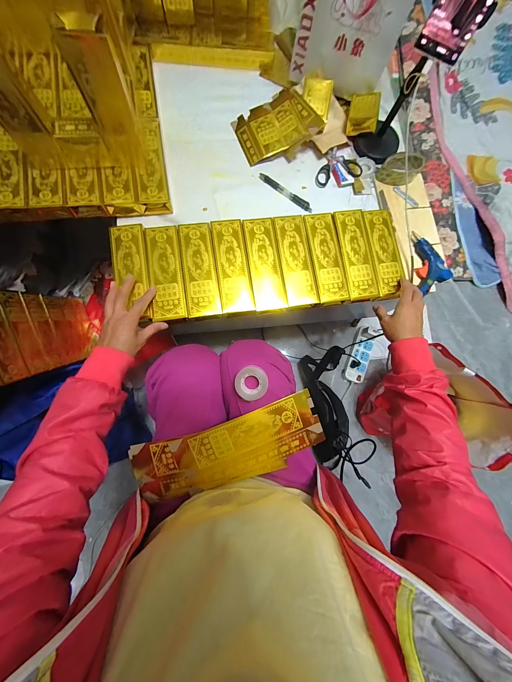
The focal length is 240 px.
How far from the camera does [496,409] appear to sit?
64.3 centimetres

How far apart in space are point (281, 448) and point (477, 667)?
0.29 meters

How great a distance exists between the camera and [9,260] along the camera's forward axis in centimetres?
64.8

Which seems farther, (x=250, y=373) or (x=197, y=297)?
(x=197, y=297)

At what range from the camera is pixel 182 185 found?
53.1 cm

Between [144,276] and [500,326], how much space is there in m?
1.26

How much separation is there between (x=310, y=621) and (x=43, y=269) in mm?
1038

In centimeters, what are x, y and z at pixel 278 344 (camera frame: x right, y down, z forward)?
(8.3, 1.3, 88.5)

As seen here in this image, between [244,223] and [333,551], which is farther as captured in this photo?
[244,223]

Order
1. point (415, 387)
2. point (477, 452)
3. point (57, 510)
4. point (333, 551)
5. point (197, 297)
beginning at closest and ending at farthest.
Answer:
point (333, 551) < point (57, 510) < point (415, 387) < point (197, 297) < point (477, 452)

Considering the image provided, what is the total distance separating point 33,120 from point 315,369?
880 mm

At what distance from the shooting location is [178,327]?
75.3 cm

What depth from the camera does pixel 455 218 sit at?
93.8 centimetres

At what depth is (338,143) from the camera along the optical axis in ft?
1.83

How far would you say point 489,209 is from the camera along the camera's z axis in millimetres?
902

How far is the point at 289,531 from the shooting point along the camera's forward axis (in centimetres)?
24.1

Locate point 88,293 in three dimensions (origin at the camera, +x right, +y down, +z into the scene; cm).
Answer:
(-59.2, -16.8, 85.0)

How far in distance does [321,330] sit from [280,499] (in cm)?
67.6

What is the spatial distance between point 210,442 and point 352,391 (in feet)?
2.06

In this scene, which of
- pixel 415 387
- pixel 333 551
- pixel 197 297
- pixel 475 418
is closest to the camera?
pixel 333 551

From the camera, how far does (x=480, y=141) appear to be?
0.96 metres

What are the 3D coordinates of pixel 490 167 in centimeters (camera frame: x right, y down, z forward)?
(88.7, -65.6, 91.2)

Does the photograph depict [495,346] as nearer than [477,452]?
No
